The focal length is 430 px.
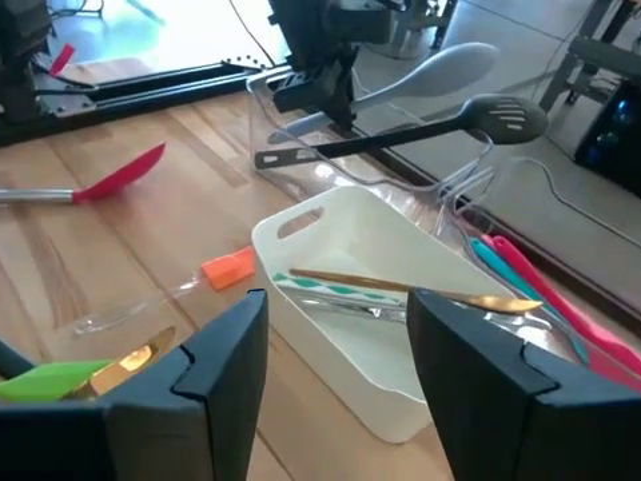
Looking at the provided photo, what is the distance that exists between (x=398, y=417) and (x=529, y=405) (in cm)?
25.2

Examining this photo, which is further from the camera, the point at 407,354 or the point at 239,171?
the point at 239,171

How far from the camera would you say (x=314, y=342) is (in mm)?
332

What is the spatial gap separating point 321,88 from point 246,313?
0.346m

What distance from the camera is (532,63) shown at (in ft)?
12.489

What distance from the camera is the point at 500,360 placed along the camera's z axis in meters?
0.071

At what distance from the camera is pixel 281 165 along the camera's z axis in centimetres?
54.0

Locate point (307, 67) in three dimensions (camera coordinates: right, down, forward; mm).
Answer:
(-13, -170, 426)

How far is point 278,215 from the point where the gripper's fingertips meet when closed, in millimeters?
264

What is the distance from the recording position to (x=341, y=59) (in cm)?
43.4

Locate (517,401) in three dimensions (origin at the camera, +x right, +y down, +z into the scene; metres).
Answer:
(0.029, 0.024, 0.065)

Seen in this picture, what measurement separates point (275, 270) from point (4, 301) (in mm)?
229

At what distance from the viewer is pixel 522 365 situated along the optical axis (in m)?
0.069

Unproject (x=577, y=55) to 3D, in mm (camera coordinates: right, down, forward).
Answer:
(1560, -1124, 2661)

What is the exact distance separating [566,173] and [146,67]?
259.0 cm

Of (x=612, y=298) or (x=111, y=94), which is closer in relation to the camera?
(x=612, y=298)

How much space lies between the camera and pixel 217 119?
2.030 ft

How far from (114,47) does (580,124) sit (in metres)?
3.089

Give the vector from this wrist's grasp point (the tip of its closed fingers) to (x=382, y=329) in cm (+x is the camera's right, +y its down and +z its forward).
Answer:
(4.9, 6.2, 28.7)

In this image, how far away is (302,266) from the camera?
1.408 feet

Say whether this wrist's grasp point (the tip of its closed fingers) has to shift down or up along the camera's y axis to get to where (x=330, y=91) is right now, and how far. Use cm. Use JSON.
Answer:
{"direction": "up", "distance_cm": 15.6}

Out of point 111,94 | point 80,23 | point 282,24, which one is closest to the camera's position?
point 282,24

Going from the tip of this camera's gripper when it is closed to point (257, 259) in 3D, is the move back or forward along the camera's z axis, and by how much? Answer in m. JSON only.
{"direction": "forward", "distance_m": 0.234}

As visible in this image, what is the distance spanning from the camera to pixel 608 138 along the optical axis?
253.7cm

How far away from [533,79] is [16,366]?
4009 millimetres

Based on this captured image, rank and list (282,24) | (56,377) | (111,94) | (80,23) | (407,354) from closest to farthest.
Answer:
(56,377) < (407,354) < (282,24) < (111,94) < (80,23)
